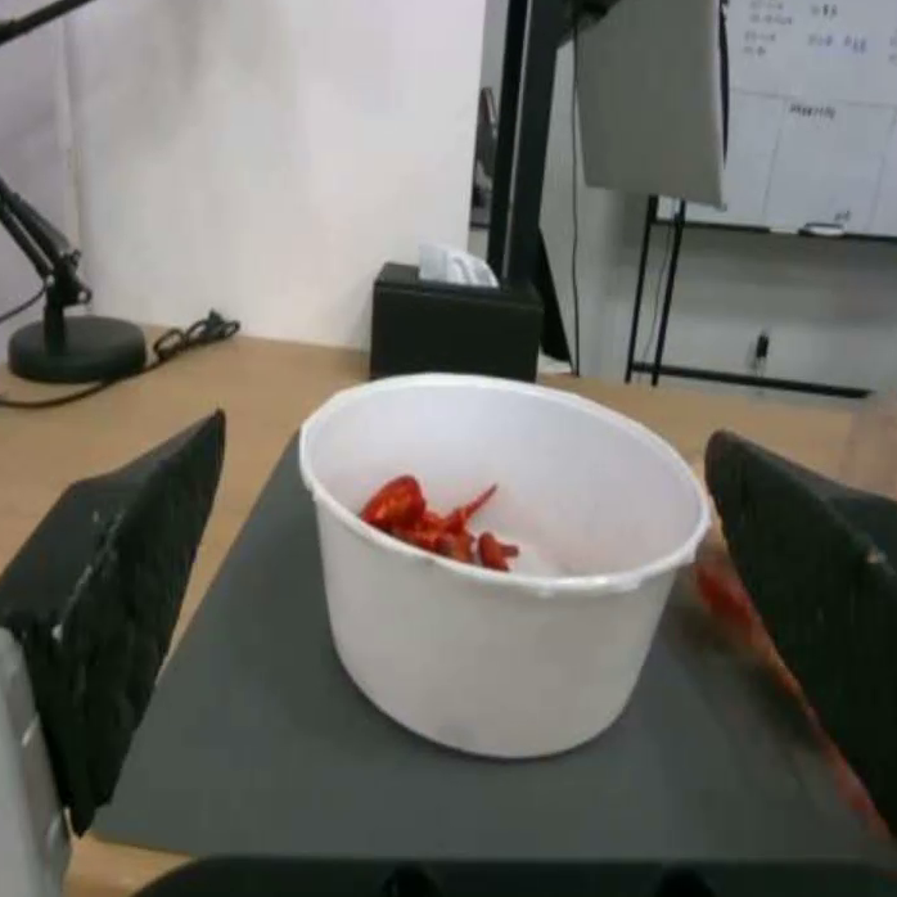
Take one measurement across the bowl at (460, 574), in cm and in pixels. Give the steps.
True size: about 21.5 cm
Edges: (395, 719), (545, 389)
Size in the image = sqrt((545 - 395)^2 + (719 - 389)^2) = 362 px
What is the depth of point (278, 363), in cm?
77.7
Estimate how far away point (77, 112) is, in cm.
80.2
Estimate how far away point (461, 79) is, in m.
0.76
